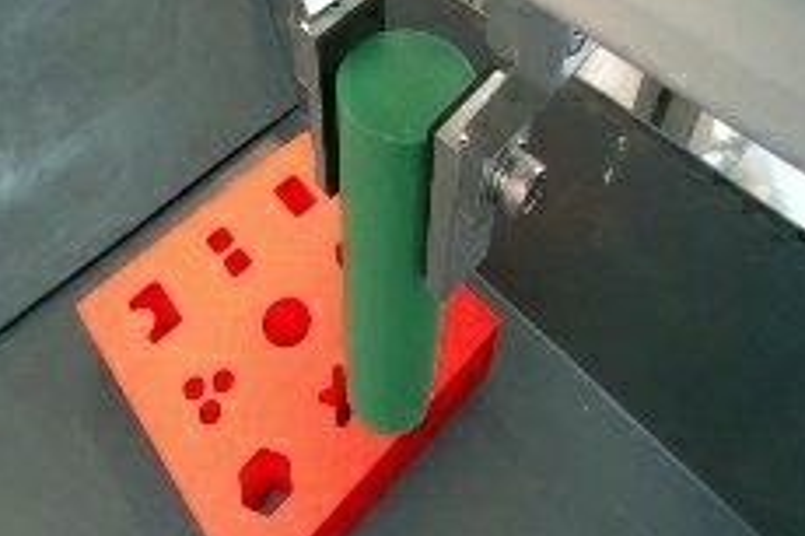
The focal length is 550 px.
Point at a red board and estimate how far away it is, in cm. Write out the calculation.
Location: (264, 352)
Edges: (144, 251), (389, 481)
Size in pixels = sqrt((389 - 144)^2 + (481 - 251)^2) = 336 px
Physical size: about 23.7 cm
Depth = focal length * physical size / size in pixels = 550 * 23.7 / 336 = 38.8 cm
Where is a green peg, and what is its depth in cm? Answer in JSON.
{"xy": [397, 246], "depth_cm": 13.3}
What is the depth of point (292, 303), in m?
0.417
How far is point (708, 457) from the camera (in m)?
0.390
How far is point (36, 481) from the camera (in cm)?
40.1
